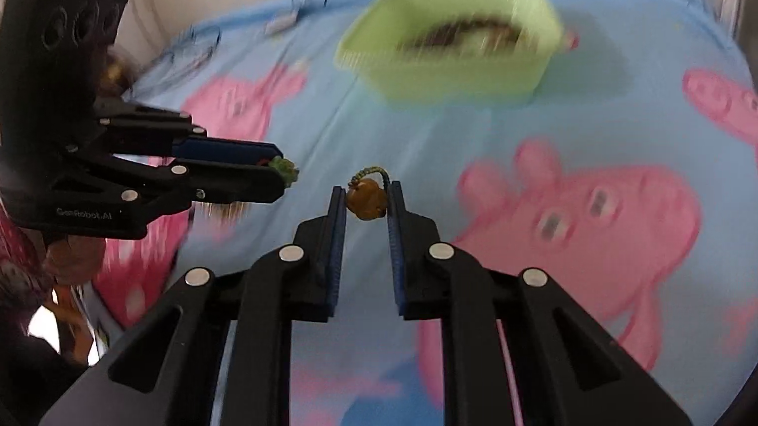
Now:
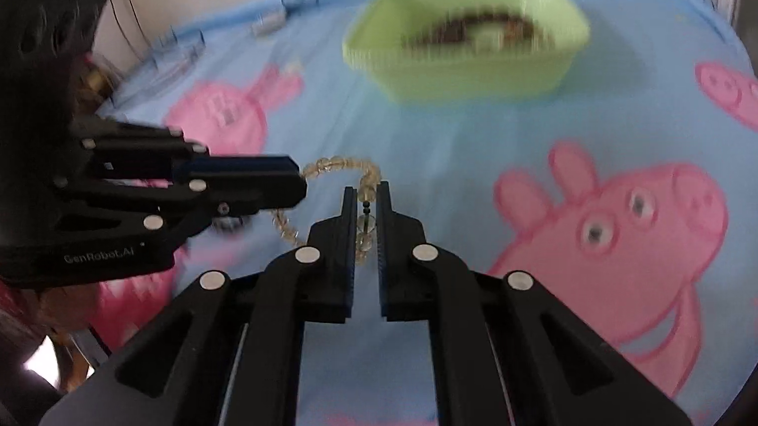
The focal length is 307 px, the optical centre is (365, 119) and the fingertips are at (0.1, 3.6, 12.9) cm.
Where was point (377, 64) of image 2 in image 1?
[367, 65]
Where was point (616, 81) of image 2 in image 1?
[597, 85]
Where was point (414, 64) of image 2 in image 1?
[403, 65]
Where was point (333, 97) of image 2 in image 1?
[330, 94]
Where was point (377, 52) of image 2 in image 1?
[369, 54]
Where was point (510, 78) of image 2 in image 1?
[490, 80]
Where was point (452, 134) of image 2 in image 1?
[429, 130]
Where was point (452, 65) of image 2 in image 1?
[437, 66]
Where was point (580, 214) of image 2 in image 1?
[538, 207]
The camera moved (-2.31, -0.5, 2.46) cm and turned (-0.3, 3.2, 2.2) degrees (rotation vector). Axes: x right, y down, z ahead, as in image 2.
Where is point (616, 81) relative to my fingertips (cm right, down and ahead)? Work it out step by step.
In image 1: (597, 85)
Lens distortion: too large to triangulate
Depth ≈ 18.0 cm
Right of the camera ≈ 19.7 cm
Down from the camera ≈ -3.0 cm
From the fingertips = (right, down, depth) − fingertips = (19.7, -3.0, 18.0) − (0.1, 3.6, 12.9) = (19.6, -6.6, 5.1) cm
If I closed now, would that point be between the fingertips? no
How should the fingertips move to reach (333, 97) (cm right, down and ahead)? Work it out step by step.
In image 1: (330, 94)
Lens distortion: small
Corrected for the turn = (330, 94) rotated by (0.3, -3.2, -2.2) degrees = (312, 94)
Disparity in x = 312 − 333 = -21 px
Pixels from centre = 312 − 365 = -53 px
Depth = (focal length × move right − pixels from centre × move ahead) / disparity = (307 × (-2.31) − (-53) × 2.46) / (-21) = (-709.17 − (-130.38)) / (-21) = -578.79 / (-21) = 27.6 cm
Right of the camera = (x − centre x) × depth / focal length = (333 − 365) × 27.6 / 307 = -2.9 cm
Down from the camera = (y − centre y) × depth / focal length = (97 − 119) × 27.6 / 307 = -2.0 cm
From the fingertips = (right, down, depth) − fingertips = (-2.9, -2.0, 27.6) − (0.1, 3.6, 12.9) = (-3.0, -5.6, 14.7) cm
If I closed now, would that point be between the fingertips? no
